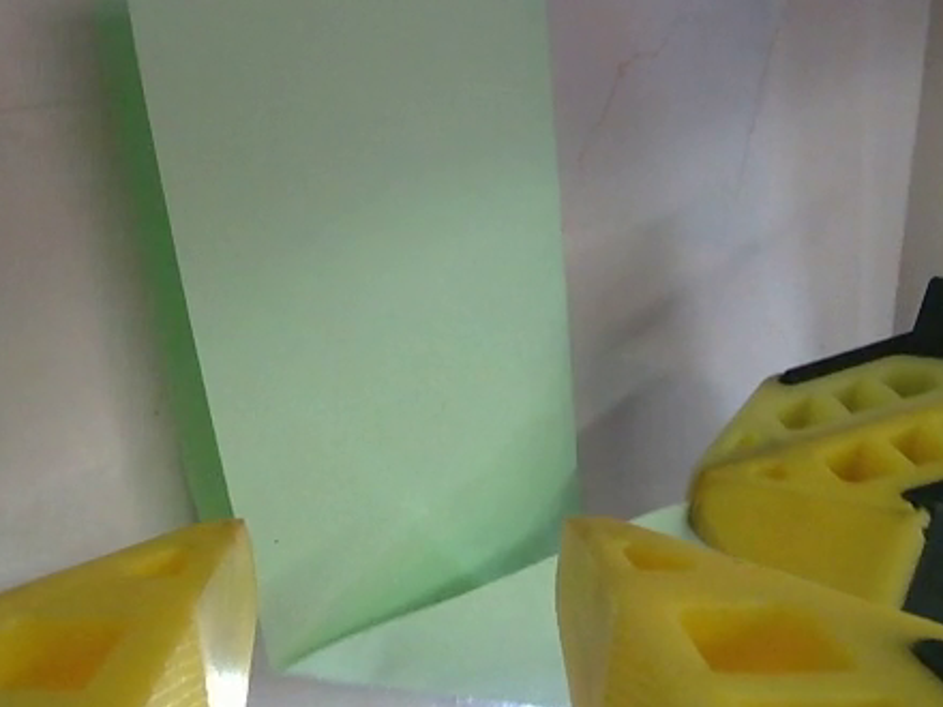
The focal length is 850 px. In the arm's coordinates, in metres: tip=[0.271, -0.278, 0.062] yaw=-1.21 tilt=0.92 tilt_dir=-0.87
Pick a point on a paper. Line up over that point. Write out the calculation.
Paper: pixel (350, 251)
Going straight down, the gripper lands at: (157, 453)
Offset right in the image: about 0.041 m
Offset up in the image: about 0.023 m
Image right, in the arm's axes = (cos(yaw), sin(yaw)) = (cos(-1.21), sin(-1.21)) = (0.353, -0.936)
Image up, in the arm's axes = (-sin(yaw), cos(yaw)) = (0.936, 0.353)
Move = offset right * image right + offset up * image up = 0.041 * (0.353, -0.936) + 0.023 * (0.936, 0.353) = (0.036, -0.030) m
Goal = tip + move = (0.271, -0.278) + (0.036, -0.030) = (0.307, -0.308) m
Length of the move = sqrt(0.036^2 + (-0.030)^2) = 0.047 m
Already lined up (within 0.02 m)? 0.047 >= 0.02, so no
